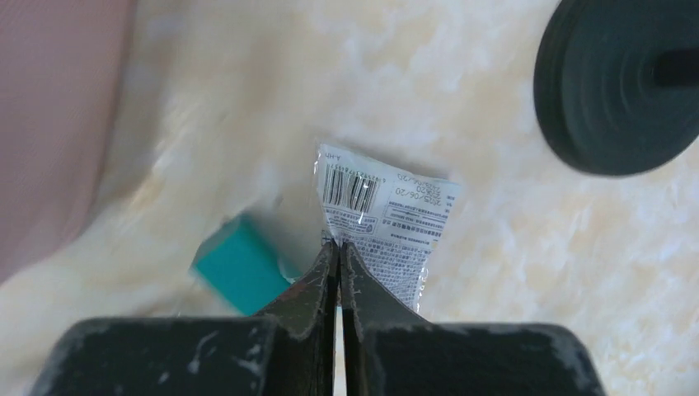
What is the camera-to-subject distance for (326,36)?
15.1 centimetres

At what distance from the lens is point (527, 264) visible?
0.680ft

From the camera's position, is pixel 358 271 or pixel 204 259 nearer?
pixel 358 271

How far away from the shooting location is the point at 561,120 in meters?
0.176

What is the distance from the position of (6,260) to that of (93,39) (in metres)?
0.096

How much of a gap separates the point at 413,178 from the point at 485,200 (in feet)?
0.183

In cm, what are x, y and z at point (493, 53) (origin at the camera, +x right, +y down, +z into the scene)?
(6.9, -7.1, 17.0)

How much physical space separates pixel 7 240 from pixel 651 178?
330mm

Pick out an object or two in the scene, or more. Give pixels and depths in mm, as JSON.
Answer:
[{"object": "printed packet", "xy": [386, 221], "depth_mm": 156}, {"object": "bench", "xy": [494, 313], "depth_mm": 211}]

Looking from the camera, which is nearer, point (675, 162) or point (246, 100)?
point (246, 100)

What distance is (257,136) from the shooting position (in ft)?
0.508

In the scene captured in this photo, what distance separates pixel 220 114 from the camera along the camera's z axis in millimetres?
149

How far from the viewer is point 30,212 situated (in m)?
0.142

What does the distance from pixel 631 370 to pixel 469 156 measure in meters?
0.218

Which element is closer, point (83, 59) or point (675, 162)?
point (83, 59)

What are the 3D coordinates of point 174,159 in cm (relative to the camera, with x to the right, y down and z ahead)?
(-7.4, -1.7, 14.9)

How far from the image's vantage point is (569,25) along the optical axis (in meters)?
0.168

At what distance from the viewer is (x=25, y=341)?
15.4 centimetres
